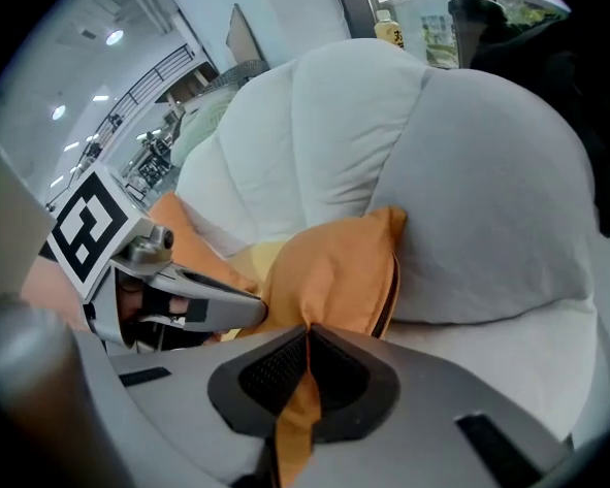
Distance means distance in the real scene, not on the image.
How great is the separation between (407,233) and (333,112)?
0.18 meters

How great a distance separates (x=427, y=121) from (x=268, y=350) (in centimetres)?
22.1

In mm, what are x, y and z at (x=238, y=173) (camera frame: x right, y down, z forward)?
(-158, -167, 338)

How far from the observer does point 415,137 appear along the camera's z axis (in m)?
0.12

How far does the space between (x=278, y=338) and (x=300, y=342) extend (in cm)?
1.9

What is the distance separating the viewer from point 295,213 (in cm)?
32.7

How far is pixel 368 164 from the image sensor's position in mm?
174

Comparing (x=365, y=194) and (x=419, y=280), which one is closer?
(x=419, y=280)

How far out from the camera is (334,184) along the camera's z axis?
0.714 ft

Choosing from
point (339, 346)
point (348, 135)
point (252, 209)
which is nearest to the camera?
point (339, 346)

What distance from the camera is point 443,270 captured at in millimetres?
121

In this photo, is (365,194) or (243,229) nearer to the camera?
(365,194)

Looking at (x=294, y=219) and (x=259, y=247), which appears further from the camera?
(x=259, y=247)

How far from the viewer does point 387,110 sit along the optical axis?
133 millimetres

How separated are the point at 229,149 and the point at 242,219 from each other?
0.18 meters

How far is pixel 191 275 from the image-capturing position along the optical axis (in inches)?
5.02

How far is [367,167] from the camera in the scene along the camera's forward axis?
0.18m

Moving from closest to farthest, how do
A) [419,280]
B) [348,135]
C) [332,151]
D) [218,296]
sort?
1. [218,296]
2. [419,280]
3. [348,135]
4. [332,151]

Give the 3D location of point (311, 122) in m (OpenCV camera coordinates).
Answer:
(0.008, -0.190, 0.206)

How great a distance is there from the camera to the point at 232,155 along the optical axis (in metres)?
0.32

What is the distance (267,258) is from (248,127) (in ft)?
0.94

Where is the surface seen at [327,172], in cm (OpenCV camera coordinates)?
(3.3, -10.6, 21.7)

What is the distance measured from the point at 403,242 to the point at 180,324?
217mm
